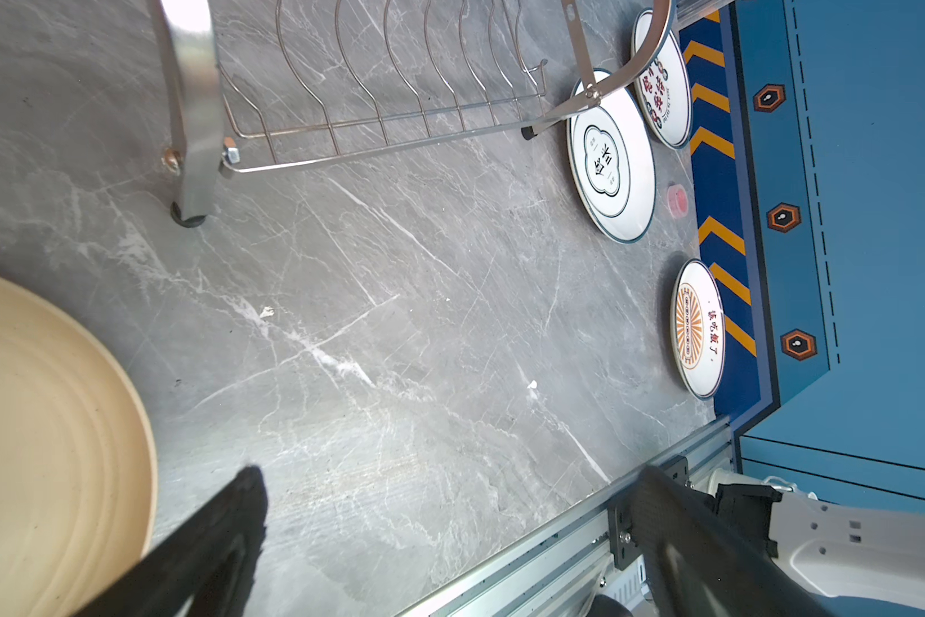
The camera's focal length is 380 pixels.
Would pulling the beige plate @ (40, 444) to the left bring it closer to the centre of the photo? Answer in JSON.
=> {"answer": "no"}
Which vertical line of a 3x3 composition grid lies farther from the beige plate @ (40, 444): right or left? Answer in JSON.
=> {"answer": "right"}
